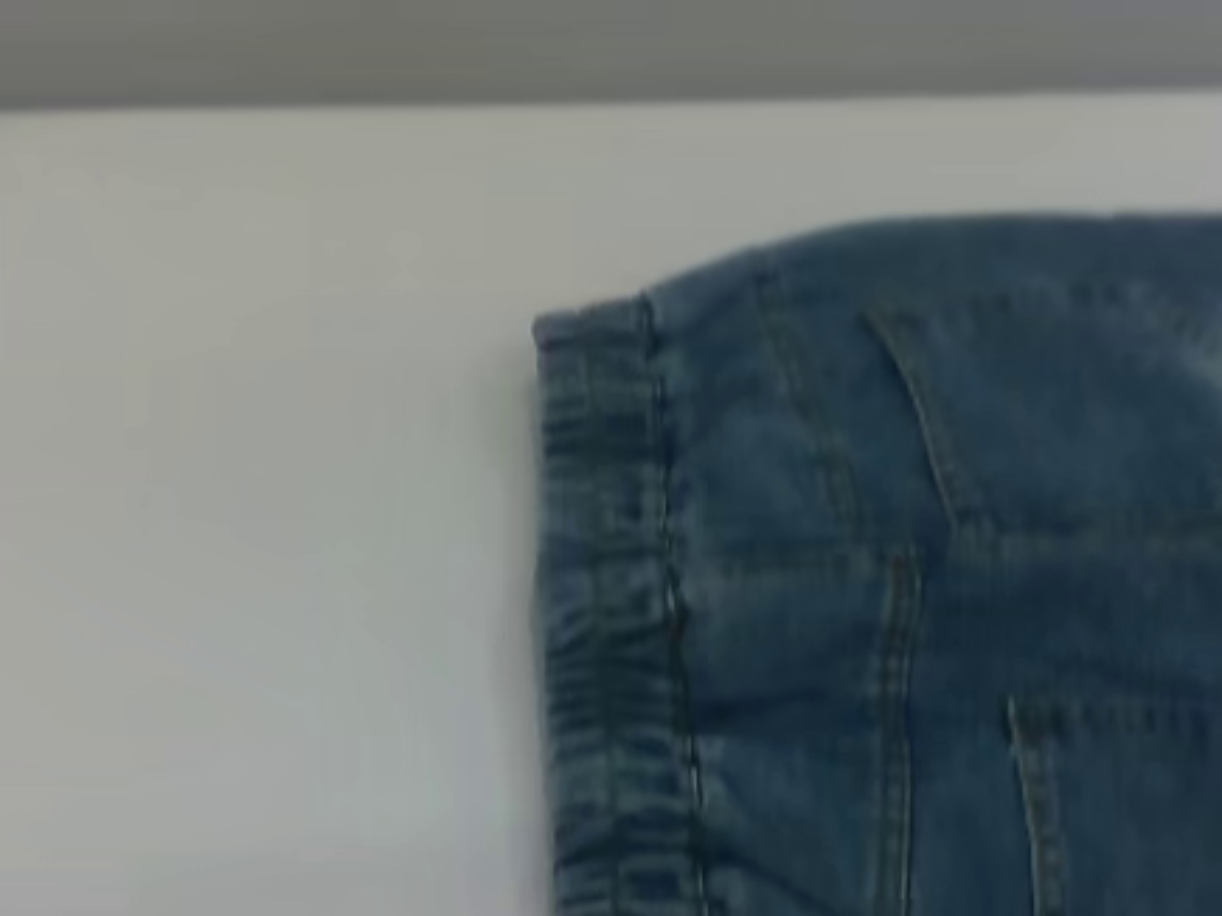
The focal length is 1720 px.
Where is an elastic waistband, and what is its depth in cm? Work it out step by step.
Location: (622, 771)
Edge pixels: (542, 640), (682, 628)
Size in the image = √((682 - 542)² + (640 - 628)²) = 141 px
Physical size ≈ 4.3 cm
Distance = focal length × physical size / size in the image = 1720 × 4.3 / 141 = 52.5 cm
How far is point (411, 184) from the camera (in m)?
0.679
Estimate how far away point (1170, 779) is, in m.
0.507
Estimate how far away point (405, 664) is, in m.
0.537
